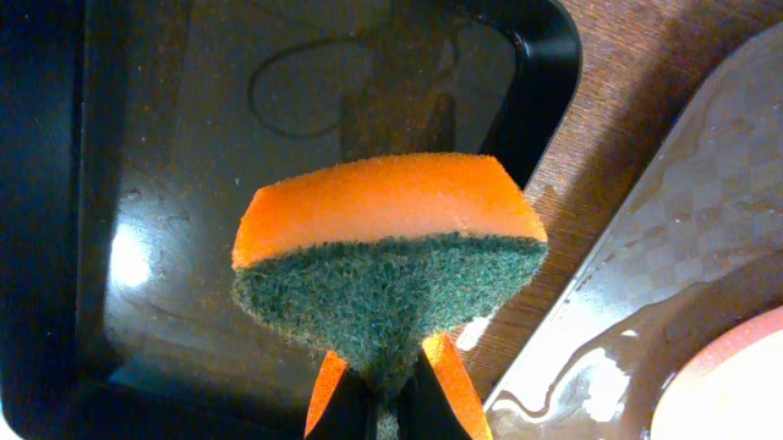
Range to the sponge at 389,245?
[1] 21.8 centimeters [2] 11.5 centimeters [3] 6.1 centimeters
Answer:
3
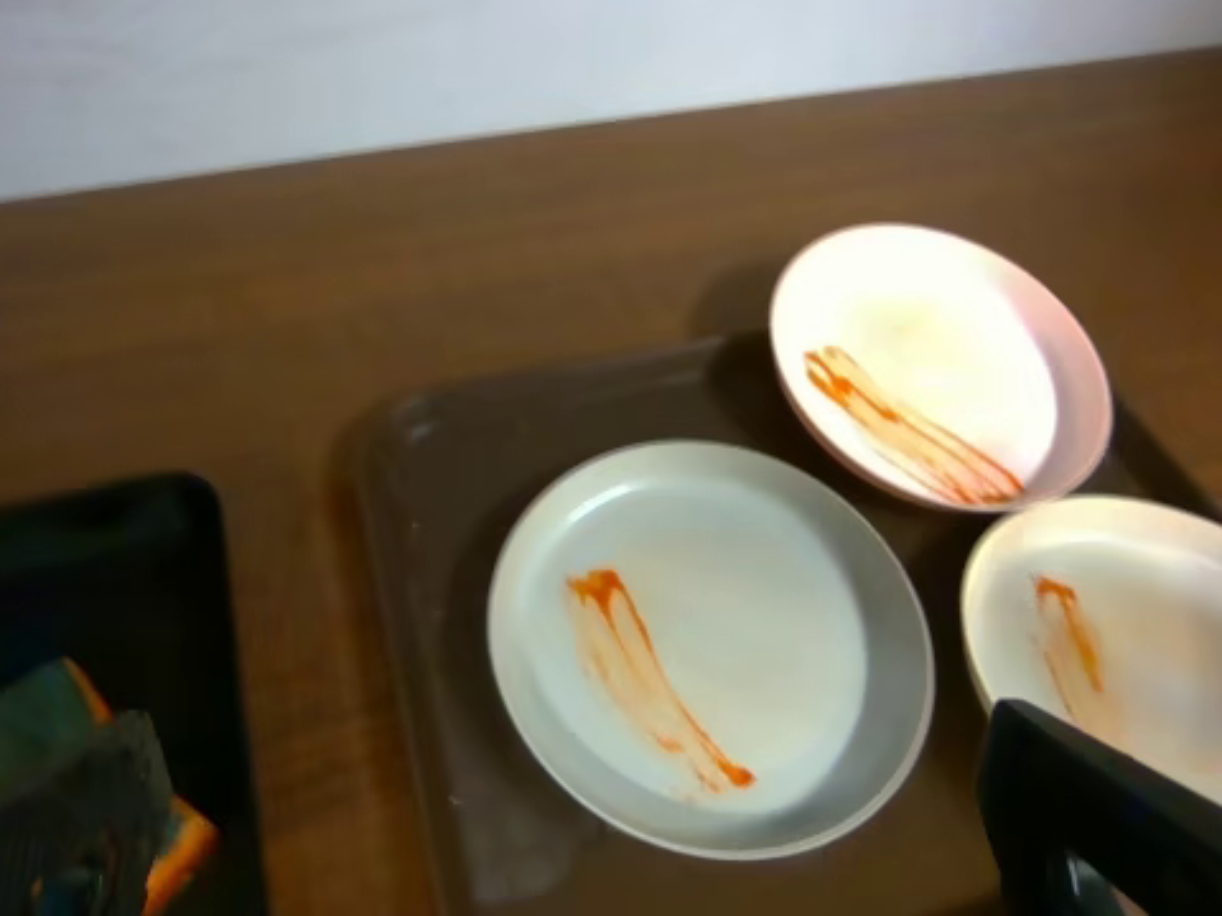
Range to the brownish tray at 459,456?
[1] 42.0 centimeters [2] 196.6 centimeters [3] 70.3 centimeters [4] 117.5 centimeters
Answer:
1
